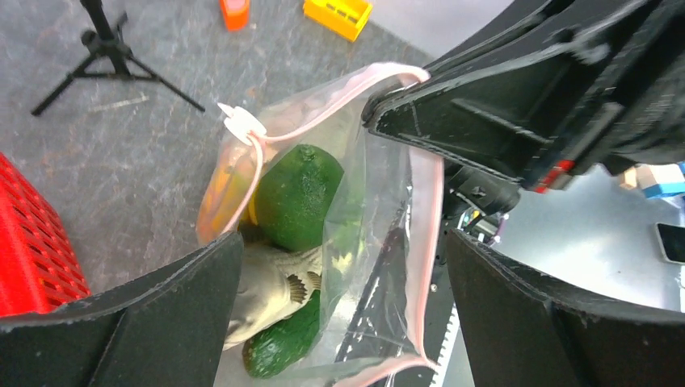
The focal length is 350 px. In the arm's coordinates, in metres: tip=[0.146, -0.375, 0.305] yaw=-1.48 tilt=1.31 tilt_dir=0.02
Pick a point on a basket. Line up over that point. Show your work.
Basket: pixel (27, 260)
Where the gripper would land: (280, 308)
Error right in the image ≈ -0.139 m
Error up in the image ≈ -0.005 m (measured parallel to the ground, though from here the point appears above the landing spot)
Image right, in the arm's axes = (cos(yaw), sin(yaw)) = (cos(-1.48), sin(-1.48)) = (0.091, -0.996)
Image up, in the arm's axes = (-sin(yaw), cos(yaw)) = (0.996, 0.091)
Move = error right × image right + error up × image up = -0.139 × (0.091, -0.996) + (-0.005) × (0.996, 0.091) = (-0.018, 0.138) m
Target = tip + move = (0.146, -0.375) + (-0.018, 0.138) = (0.128, -0.237) m
Length of the move = √((-0.018)² + 0.138²) = 0.139 m
Lined up already (within 0.02 m)? 0.139 ≥ 0.02, so no
